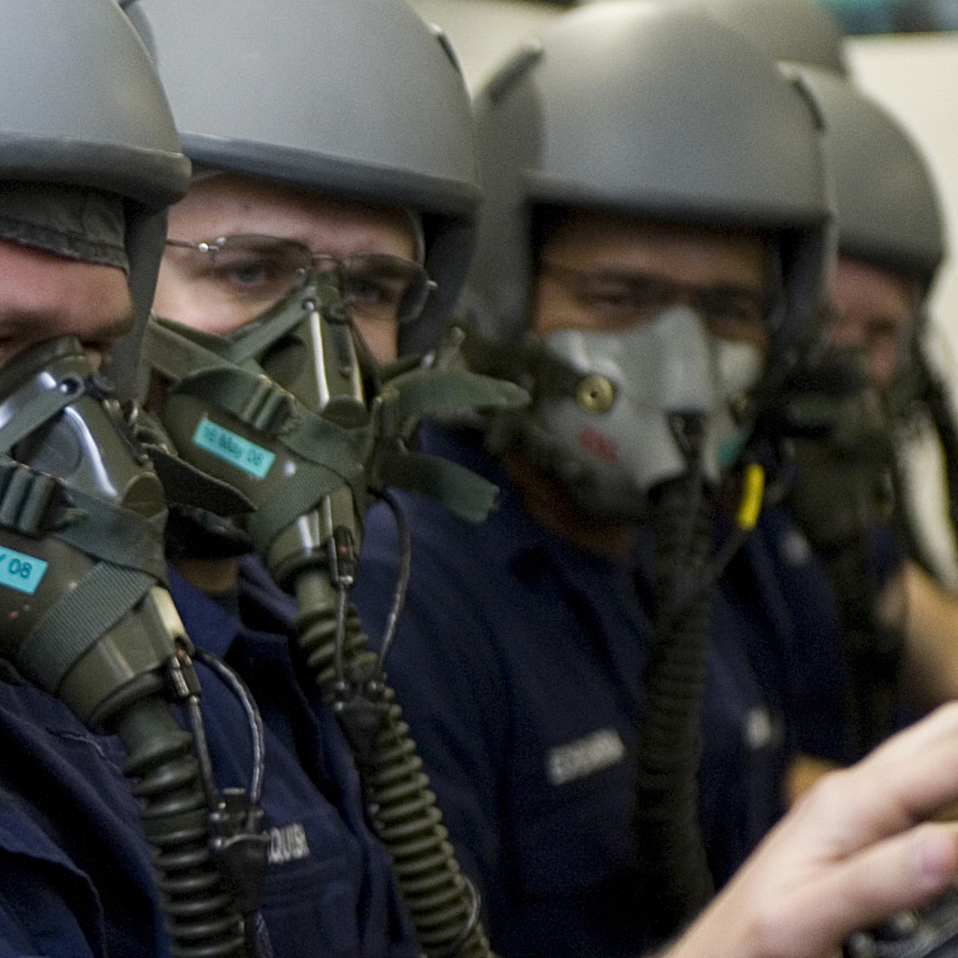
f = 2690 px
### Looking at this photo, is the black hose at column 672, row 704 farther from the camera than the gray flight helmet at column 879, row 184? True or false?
false

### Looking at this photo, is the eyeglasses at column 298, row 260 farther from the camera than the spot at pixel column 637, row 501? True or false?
false

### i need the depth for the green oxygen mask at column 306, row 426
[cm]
approximately 137.6cm

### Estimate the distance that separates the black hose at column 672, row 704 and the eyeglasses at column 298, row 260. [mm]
approximately 422mm

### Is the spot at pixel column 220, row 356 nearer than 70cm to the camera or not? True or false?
false

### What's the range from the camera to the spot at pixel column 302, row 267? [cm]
approximately 143.9cm

